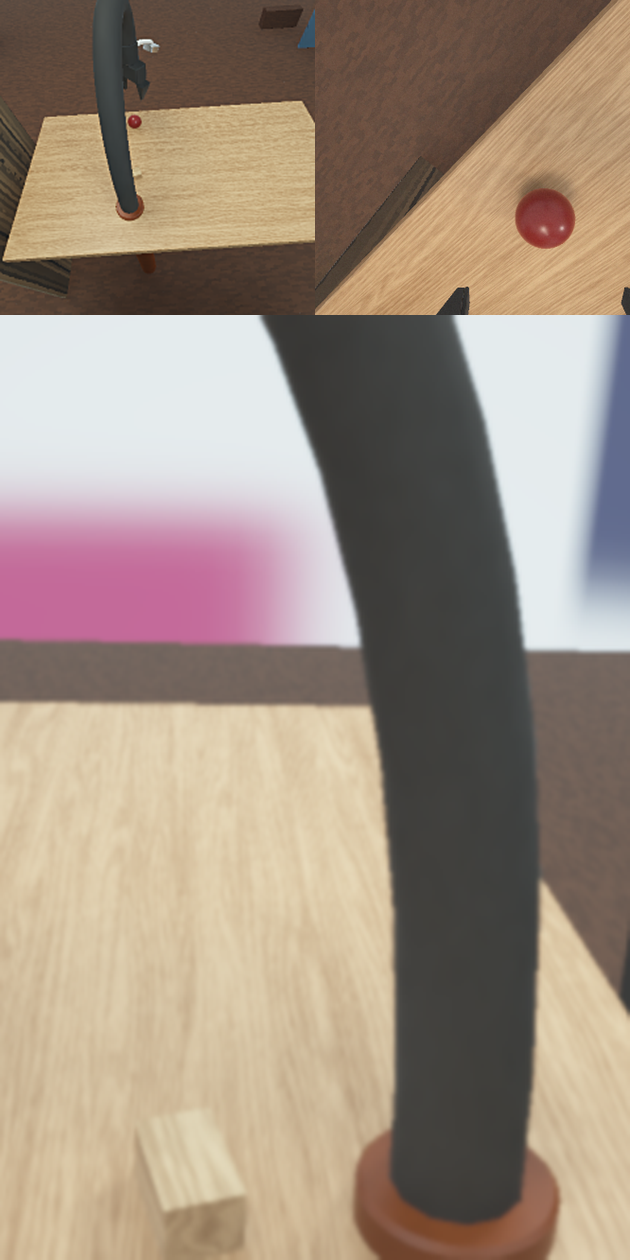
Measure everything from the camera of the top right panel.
By my estimate, the ball is 230 mm from the camera.
